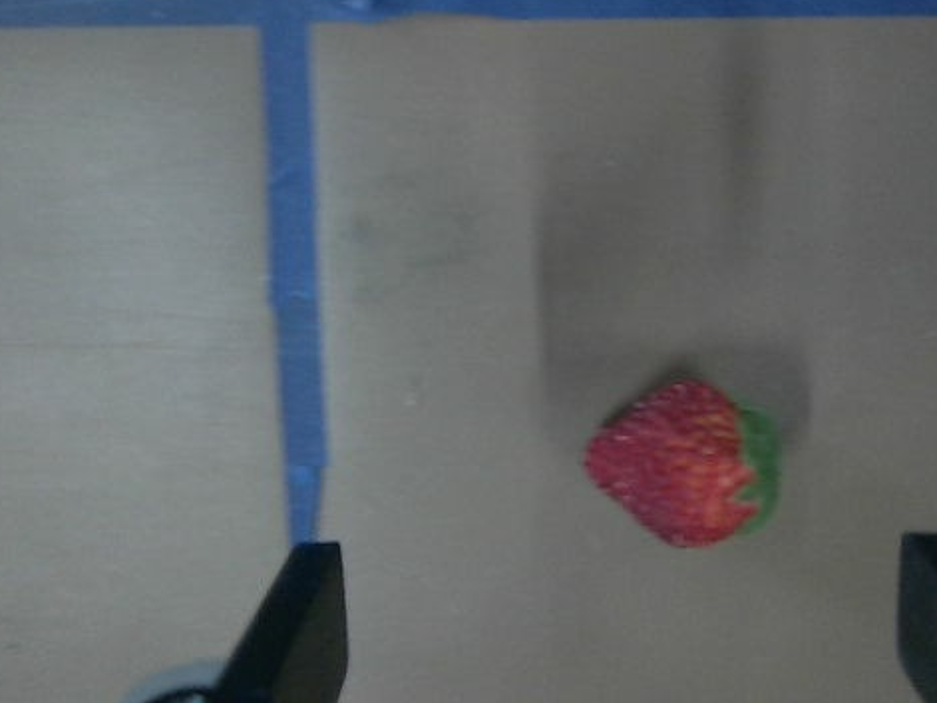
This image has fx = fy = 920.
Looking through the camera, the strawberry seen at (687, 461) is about 17.7 centimeters away.
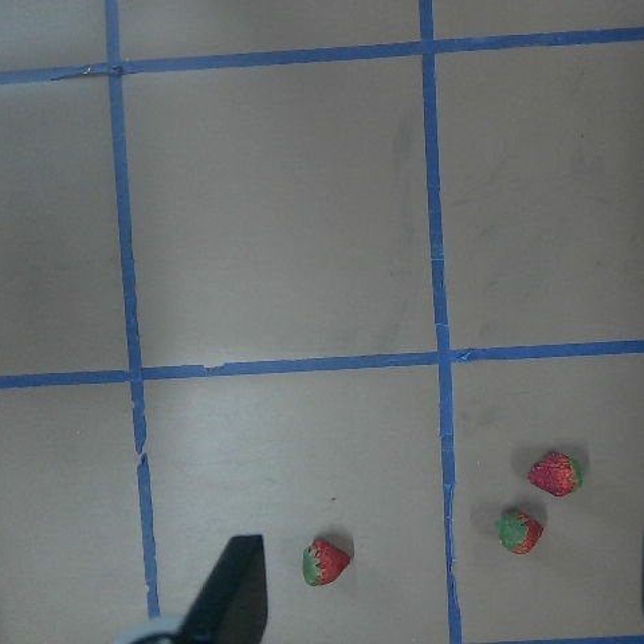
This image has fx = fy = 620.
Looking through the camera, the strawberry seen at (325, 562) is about 47.4 centimeters away.
